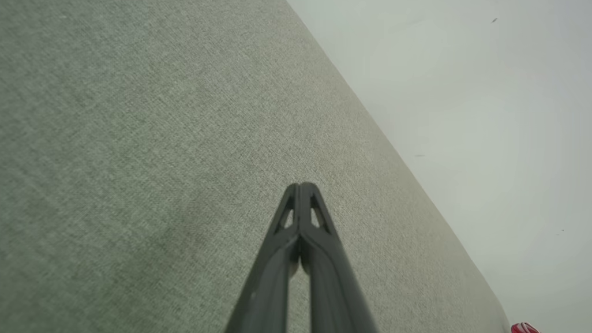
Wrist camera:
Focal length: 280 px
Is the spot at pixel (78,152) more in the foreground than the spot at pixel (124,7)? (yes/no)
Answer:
Yes
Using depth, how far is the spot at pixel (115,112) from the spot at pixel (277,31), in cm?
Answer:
About 19.7 centimeters
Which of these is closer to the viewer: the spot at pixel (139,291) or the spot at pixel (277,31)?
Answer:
The spot at pixel (139,291)
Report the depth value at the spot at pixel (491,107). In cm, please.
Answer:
About 55.9 centimeters
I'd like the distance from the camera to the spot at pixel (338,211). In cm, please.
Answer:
About 21.8 centimeters
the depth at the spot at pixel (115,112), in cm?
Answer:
About 12.7 centimeters
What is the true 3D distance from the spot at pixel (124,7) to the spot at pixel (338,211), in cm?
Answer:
About 18.8 centimeters
